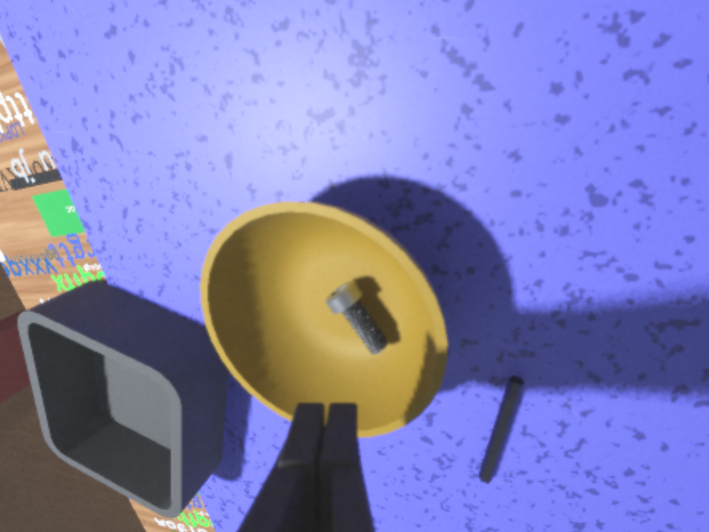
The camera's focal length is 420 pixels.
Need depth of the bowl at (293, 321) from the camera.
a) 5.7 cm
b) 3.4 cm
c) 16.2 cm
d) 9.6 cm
c
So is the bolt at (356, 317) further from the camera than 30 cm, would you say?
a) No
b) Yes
a
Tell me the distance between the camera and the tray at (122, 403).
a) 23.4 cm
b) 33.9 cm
a
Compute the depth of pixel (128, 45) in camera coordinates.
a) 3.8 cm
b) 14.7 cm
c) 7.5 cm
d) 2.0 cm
b
